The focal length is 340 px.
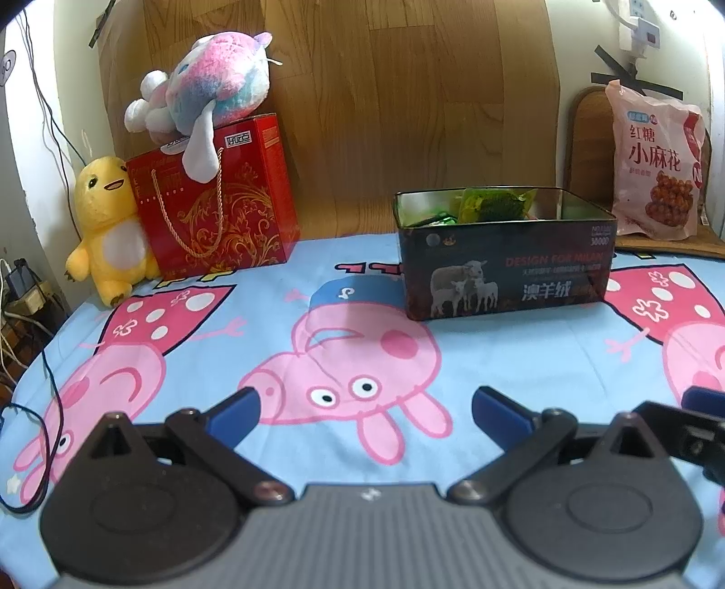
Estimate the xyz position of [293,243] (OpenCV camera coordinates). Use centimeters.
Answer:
(-11.4, -9.9, 48.4)

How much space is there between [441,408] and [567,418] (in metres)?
0.132

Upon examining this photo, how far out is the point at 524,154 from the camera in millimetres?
441

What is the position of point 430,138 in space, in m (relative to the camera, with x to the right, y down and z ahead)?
(0.087, -0.251, 0.441)

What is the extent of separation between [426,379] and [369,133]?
0.373 meters

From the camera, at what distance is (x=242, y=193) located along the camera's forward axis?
15.32 inches

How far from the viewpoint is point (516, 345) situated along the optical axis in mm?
252

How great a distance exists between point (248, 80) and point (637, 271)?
0.525 meters

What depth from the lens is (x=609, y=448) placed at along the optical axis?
0.064m

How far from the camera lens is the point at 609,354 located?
0.222 metres

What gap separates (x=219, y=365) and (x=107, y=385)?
0.140 metres

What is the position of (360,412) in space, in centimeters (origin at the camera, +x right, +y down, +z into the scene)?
(-0.7, 6.8, 22.1)

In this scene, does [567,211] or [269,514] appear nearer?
[269,514]

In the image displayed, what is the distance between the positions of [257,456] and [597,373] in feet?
0.824

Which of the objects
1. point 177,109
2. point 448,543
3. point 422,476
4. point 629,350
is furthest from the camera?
point 177,109

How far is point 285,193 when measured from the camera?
45.4 cm

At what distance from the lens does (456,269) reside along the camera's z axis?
0.876ft

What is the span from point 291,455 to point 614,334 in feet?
0.906

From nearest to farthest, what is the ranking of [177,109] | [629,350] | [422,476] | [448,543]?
[448,543], [422,476], [629,350], [177,109]

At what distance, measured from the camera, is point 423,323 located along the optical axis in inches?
11.48

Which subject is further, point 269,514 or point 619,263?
point 619,263

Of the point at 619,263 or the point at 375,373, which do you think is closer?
the point at 375,373

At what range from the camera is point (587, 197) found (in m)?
0.454
